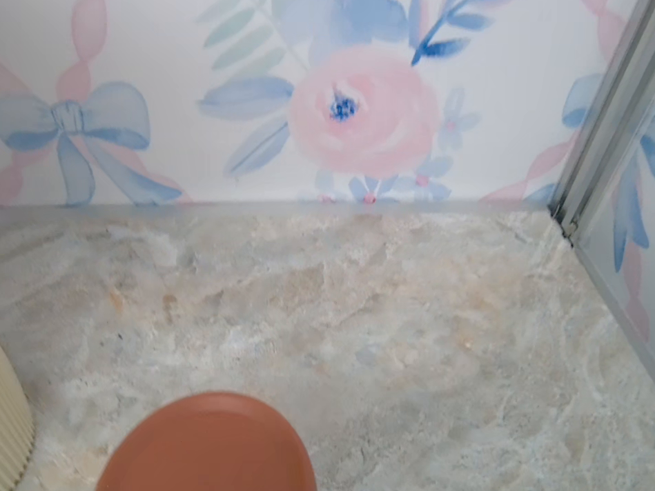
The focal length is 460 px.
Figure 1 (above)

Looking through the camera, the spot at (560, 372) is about 13.6 inches away.
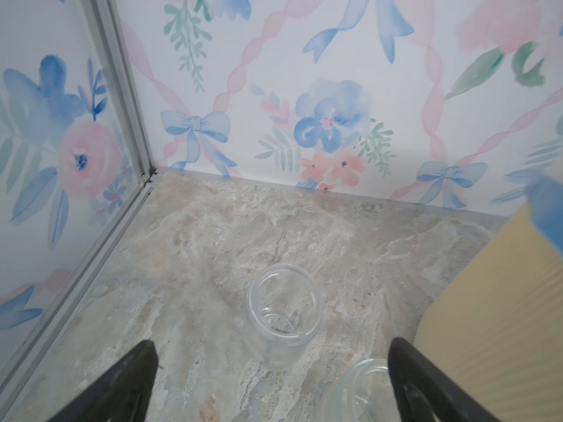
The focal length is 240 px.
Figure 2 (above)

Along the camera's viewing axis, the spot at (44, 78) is 11.6 inches out.
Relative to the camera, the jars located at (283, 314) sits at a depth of 13.0 inches.
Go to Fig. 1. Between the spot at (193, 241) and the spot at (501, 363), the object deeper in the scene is the spot at (193, 241).
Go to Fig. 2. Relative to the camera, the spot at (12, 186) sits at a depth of 10.6 inches.
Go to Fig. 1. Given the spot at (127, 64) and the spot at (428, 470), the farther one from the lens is the spot at (127, 64).
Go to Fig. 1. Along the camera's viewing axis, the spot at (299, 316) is 14.6 inches out.
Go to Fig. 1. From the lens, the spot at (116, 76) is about 16.5 inches away.
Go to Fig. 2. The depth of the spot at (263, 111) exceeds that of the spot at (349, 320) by 5.4 inches.
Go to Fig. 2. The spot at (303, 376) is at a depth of 11.1 inches.
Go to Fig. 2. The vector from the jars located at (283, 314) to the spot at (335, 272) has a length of 4.5 inches.
